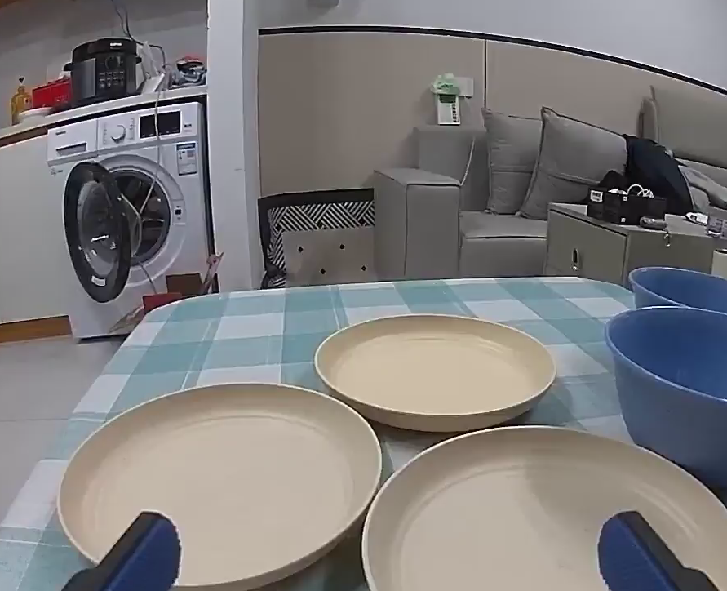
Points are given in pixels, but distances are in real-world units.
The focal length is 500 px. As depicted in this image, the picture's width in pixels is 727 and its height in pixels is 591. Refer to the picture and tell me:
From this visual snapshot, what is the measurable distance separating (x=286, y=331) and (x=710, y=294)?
0.47 m

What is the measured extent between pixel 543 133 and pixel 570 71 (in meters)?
0.72

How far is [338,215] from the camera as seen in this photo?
2.32m

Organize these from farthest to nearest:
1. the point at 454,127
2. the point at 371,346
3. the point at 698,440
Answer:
the point at 454,127, the point at 371,346, the point at 698,440

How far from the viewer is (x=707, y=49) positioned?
2.21m

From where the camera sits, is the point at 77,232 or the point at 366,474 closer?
the point at 366,474

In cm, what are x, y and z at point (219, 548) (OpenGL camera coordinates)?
(-7.9, -13.2, -23.5)

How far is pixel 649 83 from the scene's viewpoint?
224.0 centimetres

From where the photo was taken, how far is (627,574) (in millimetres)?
81

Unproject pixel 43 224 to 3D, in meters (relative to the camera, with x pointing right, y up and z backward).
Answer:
(-1.274, 0.330, -1.700)

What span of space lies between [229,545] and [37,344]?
199.5cm

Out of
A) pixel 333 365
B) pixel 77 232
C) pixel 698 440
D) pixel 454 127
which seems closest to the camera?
pixel 698 440

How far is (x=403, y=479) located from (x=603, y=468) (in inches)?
5.01

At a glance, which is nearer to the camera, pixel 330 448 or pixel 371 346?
pixel 330 448

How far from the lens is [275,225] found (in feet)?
7.51

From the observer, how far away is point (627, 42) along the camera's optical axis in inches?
86.28

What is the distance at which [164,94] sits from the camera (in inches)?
63.43

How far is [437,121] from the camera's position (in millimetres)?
2214

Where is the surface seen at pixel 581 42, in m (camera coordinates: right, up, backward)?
(1.086, 1.358, -2.188)

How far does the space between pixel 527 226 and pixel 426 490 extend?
1.68 m

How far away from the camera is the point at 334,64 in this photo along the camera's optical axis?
83.89 inches

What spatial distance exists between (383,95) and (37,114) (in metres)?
1.58

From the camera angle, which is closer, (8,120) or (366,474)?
(366,474)
